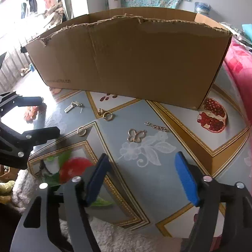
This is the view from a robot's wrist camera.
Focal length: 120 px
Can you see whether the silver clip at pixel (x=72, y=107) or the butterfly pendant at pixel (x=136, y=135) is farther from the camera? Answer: silver clip
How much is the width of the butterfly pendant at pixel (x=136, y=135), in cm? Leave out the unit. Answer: 1.8
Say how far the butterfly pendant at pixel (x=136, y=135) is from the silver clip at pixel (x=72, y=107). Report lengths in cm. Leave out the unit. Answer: 11.1
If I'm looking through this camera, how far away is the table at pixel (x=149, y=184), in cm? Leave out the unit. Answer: 11.0
